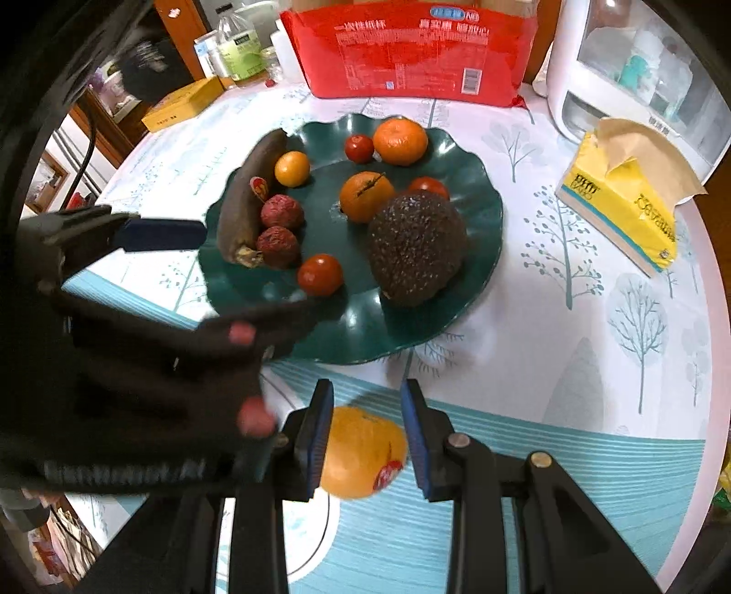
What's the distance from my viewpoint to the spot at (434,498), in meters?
Roughly 0.066 m.

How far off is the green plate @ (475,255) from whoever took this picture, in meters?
Roughly 0.176 m.

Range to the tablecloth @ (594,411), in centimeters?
Roughly 14.5 cm.

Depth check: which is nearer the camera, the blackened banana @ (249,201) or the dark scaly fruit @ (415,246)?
The dark scaly fruit.

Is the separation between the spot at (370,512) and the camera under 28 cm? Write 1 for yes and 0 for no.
1

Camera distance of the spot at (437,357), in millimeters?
Roughly 175 mm.

